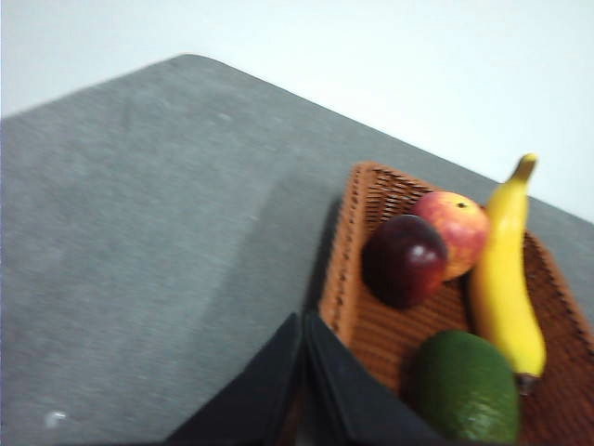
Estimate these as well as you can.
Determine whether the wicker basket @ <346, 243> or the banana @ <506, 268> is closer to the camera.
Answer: The wicker basket, I think.
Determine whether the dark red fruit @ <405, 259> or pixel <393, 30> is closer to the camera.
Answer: The dark red fruit @ <405, 259>, I think.
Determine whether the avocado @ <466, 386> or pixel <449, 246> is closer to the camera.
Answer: The avocado @ <466, 386>, I think.
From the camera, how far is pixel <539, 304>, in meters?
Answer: Estimated at 0.34 meters.
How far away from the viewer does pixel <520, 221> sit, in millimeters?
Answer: Somewhere near 367 millimeters.
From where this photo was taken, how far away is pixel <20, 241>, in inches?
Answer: 10 inches from the camera.
